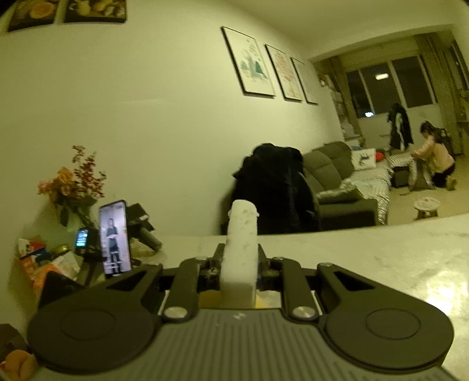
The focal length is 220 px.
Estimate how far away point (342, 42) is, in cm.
264.0
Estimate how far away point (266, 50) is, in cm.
188.0
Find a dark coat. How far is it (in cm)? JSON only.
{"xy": [269, 180], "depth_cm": 103.9}
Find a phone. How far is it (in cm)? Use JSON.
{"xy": [113, 219], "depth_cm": 37.8}
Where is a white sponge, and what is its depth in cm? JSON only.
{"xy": [232, 283], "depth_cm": 9.2}
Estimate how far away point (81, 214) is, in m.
0.590
